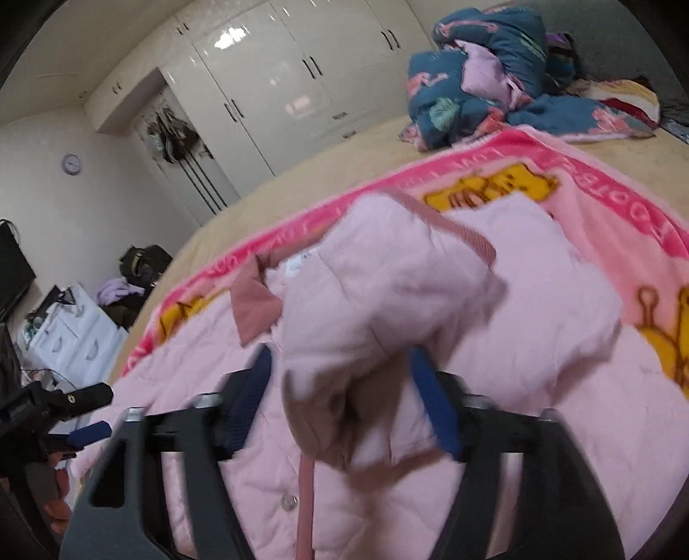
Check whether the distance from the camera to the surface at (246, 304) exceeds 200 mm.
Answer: yes
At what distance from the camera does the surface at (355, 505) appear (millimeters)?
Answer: About 121 mm.
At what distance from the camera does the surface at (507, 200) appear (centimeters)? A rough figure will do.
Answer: Depth: 22 cm.
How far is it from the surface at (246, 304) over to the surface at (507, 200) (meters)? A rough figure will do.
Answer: Best guess: 0.33 m.
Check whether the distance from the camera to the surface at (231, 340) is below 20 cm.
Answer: no
